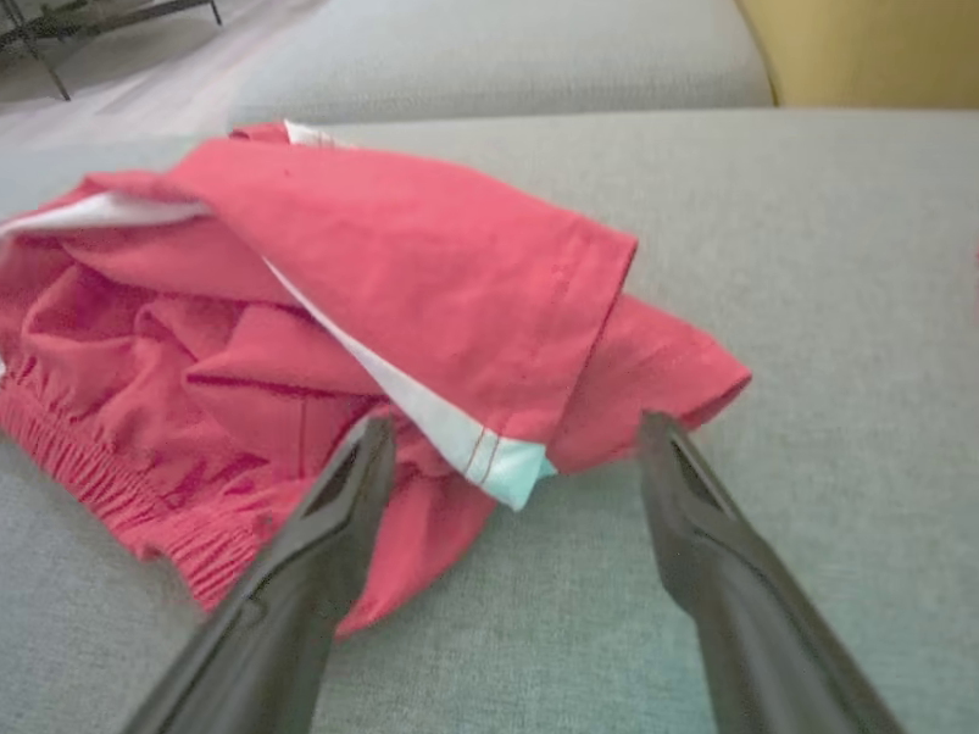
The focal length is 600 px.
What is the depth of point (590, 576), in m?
0.168
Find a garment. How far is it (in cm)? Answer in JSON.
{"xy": [129, 295], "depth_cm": 20.7}
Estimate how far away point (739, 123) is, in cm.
35.3
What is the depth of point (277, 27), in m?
2.119
